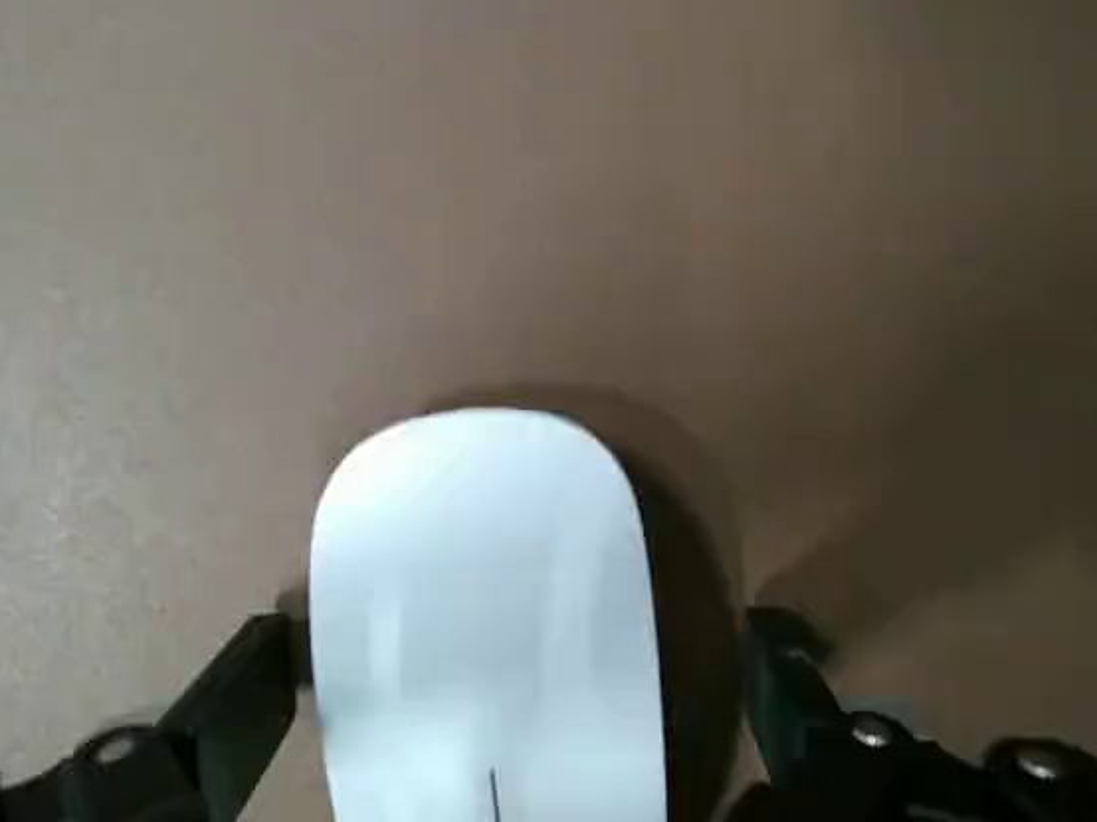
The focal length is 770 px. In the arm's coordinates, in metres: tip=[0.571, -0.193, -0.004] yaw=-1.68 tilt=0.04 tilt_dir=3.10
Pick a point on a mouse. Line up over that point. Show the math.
Mouse: pixel (482, 622)
Going straight down, the gripper lands at: (524, 618)
Gap right in the picture ~ -0.006 m
Gap up in the picture ~ 0.013 m
Picture right, in the arm's axes = (cos(yaw), sin(yaw)) = (cos(-1.68), sin(-1.68)) = (-0.109, -0.994)
Picture up, in the arm's axes = (-sin(yaw), cos(yaw)) = (0.994, -0.109)
Move = gap right * picture right + gap up * picture up = -0.006 * (-0.109, -0.994) + 0.013 * (0.994, -0.109) = (0.014, 0.005) m
New position = tip + move = (0.571, -0.193) + (0.014, 0.005) = (0.585, -0.188) m
Length of the move = sqrt(0.014**2 + 0.005**2) = 0.015 m
Already lined up (within 0.02 m)? 0.015 < 0.02, so yes
